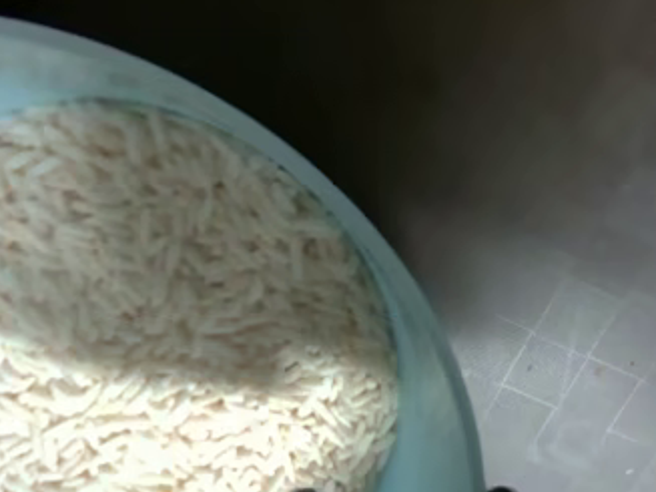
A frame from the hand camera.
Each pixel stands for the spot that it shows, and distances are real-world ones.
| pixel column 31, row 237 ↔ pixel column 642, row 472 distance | 4.9in. |
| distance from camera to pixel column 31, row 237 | 4.4in. |
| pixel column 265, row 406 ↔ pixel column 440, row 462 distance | 1.3in. |
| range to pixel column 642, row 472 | 5.0in. |
